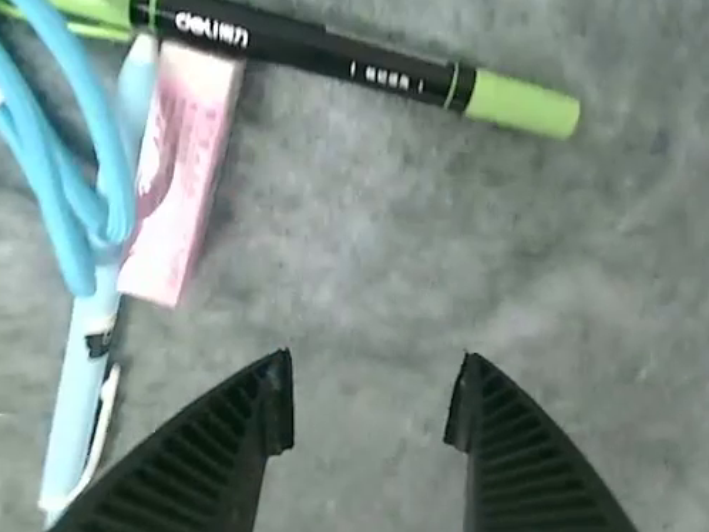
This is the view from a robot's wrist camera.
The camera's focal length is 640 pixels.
Q1. delta depth the slim pale-blue plastic pen at [83, 387] vs the green-and-black marker pen at [311, 47]?
A1. 0.036 m

Q2. Which has more distance from the camera: the small pink block eraser at [178, 167] or the surface at [577, 389]?
A2. the surface at [577, 389]

Q3. I'm wondering how far the slim pale-blue plastic pen at [83, 387] is from the green-and-black marker pen at [311, 47].
A3. 0.118 m

